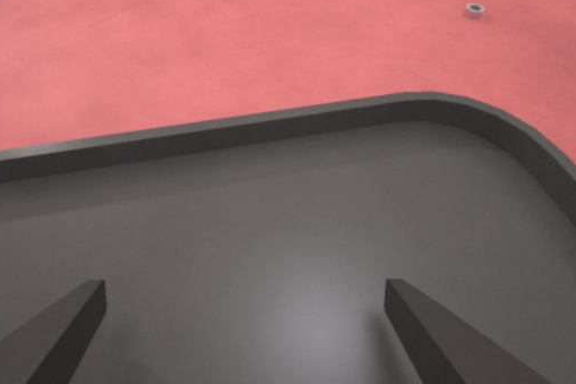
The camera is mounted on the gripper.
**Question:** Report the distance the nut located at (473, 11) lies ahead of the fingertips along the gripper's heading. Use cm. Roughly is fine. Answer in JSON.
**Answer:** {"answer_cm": 14}

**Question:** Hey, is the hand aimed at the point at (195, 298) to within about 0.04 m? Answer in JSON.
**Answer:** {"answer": true}

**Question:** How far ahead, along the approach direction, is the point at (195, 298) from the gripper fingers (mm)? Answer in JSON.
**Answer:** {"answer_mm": 10}

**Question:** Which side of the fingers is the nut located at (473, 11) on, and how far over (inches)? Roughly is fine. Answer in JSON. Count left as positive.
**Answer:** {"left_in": -5}

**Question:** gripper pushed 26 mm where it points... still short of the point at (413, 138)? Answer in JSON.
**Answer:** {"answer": true}

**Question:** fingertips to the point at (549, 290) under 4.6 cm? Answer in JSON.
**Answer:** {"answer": false}

